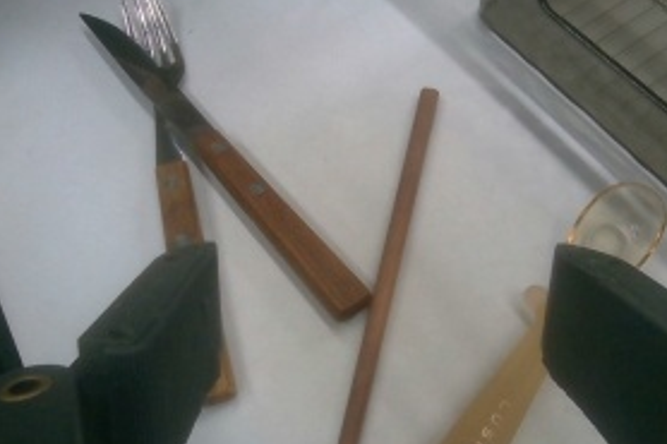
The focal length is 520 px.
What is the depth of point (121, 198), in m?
0.224
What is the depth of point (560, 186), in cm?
20.6
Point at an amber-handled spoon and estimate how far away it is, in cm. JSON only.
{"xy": [620, 224], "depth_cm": 19.7}
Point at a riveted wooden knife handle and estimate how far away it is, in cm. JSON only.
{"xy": [337, 289], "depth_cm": 18.7}
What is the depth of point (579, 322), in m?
0.088
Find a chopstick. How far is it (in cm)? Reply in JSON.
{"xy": [382, 294], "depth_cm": 19.1}
